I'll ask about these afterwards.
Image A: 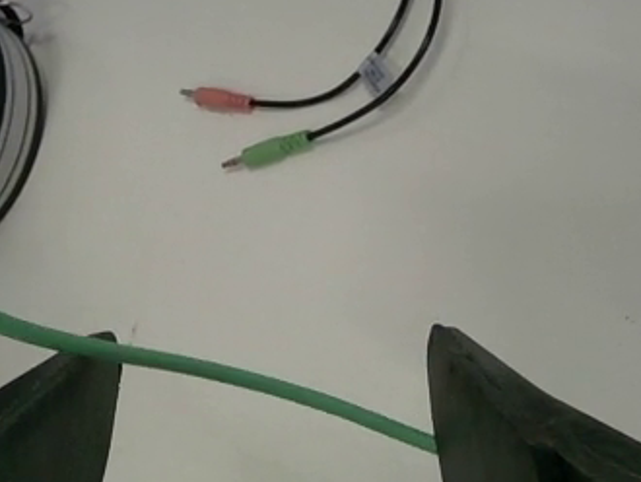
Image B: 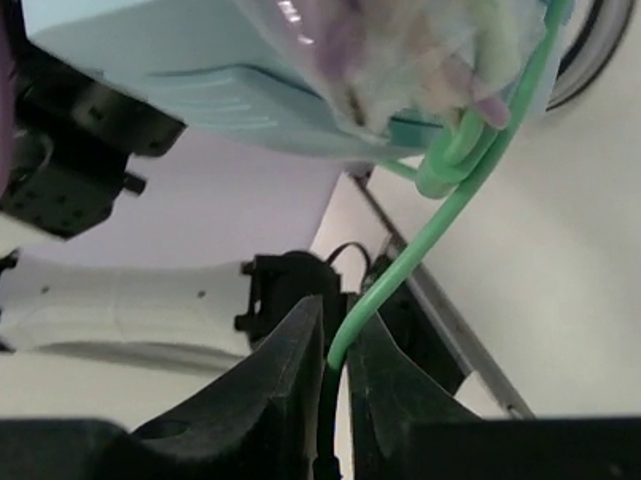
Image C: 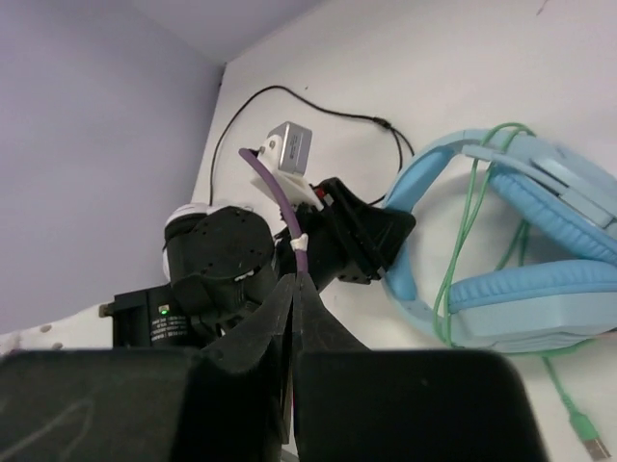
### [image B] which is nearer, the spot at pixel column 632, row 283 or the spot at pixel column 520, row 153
The spot at pixel column 632, row 283, I think.

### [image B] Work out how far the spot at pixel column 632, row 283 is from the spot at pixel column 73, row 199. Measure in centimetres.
About 29.7 centimetres.

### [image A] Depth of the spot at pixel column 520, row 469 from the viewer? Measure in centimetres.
It's roughly 8.9 centimetres from the lens.

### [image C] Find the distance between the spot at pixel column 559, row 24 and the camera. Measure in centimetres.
36.8 centimetres.

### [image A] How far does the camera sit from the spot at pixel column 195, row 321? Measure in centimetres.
The depth is 32.0 centimetres.

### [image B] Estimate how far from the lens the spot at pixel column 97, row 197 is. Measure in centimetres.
The spot at pixel column 97, row 197 sits about 31.0 centimetres away.

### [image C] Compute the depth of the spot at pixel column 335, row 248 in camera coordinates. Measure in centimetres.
The camera is 32.0 centimetres from the spot at pixel column 335, row 248.

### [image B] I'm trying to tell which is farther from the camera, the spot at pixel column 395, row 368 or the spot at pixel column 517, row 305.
Probably the spot at pixel column 517, row 305.

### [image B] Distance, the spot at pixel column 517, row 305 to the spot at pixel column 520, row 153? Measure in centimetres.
I'd say 11.6 centimetres.

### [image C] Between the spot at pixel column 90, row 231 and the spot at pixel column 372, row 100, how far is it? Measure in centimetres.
Around 58.1 centimetres, point to point.

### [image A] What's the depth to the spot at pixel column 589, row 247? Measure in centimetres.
22.7 centimetres, roughly.

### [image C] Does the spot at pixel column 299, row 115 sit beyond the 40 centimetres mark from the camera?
yes

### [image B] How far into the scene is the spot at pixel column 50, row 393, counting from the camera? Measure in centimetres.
Approximately 74.6 centimetres.

